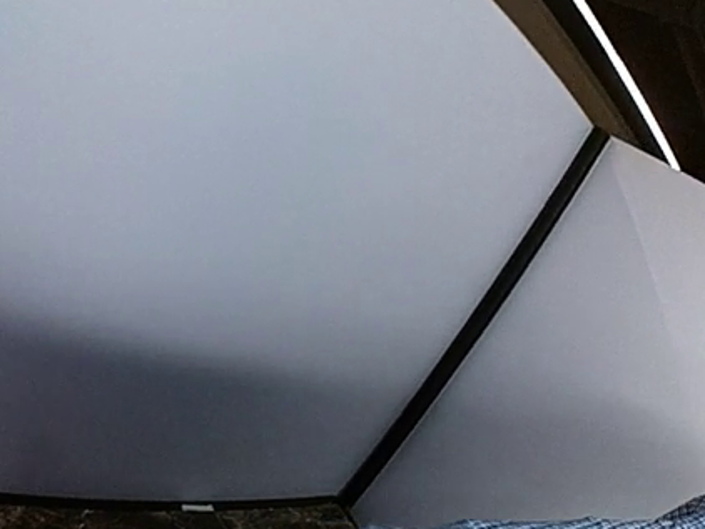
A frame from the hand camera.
From where the picture was taken, the spot at <633, 404> is about 884 mm away.
From where the picture was taken, the spot at <74, 377> is about 679 mm away.
From where the picture was taken, the spot at <483, 499> is about 1027 mm away.
From where the picture was taken, the spot at <268, 366> is about 876 mm away.
